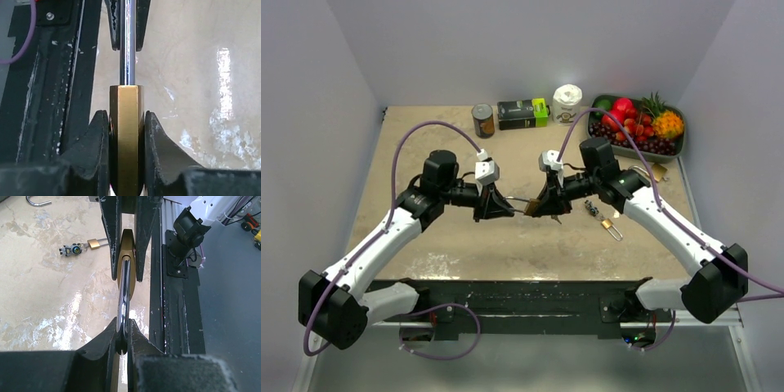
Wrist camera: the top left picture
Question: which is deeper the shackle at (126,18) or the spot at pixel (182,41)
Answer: The spot at pixel (182,41)

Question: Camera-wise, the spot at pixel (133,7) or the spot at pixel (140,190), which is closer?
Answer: The spot at pixel (140,190)

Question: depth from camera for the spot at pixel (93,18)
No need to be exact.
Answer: Roughly 46 cm

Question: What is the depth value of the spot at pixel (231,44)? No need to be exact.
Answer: Roughly 39 cm

